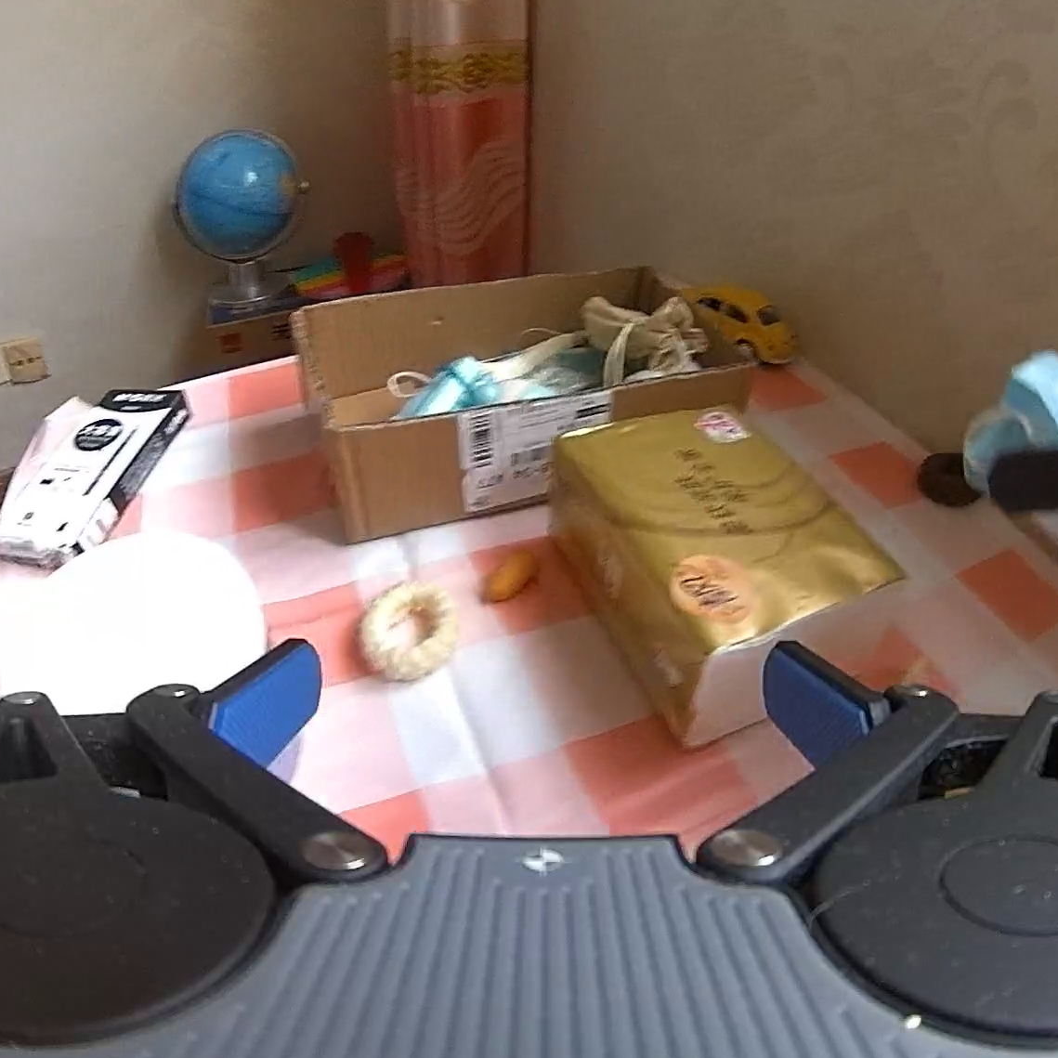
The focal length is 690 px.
Which side edge of the image does the gold tissue pack fail to be nearer to than the cream scrunchie, left or right? -> Left.
Suppose a camera move to centre the black-and-white carton at (86, 473) is too small. Which side of centre will the black-and-white carton at (86, 473) still be on, left or right? -> Left.
To correct an aim that landed on the gold tissue pack when the cream scrunchie was the target, which way in the image should it move, left or right? -> Left.
If the hand sits mid-frame, which side of it, right or left, has more room to spare because of the black-and-white carton at (86, 473)? -> Right.
